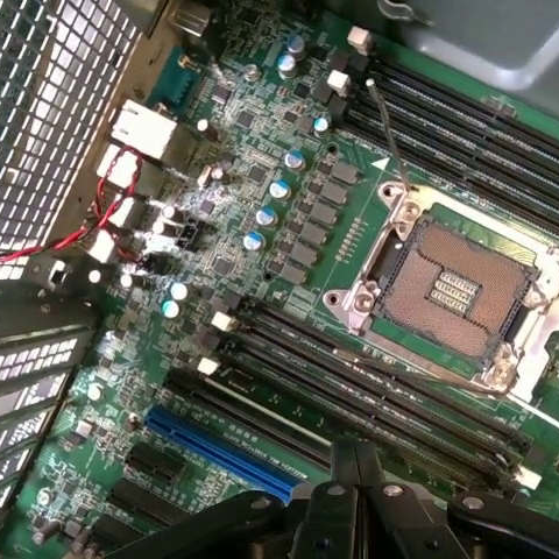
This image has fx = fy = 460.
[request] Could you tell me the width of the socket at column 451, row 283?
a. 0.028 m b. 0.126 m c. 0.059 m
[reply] c
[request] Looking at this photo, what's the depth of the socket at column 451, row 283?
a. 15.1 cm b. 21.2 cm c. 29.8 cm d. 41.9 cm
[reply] b
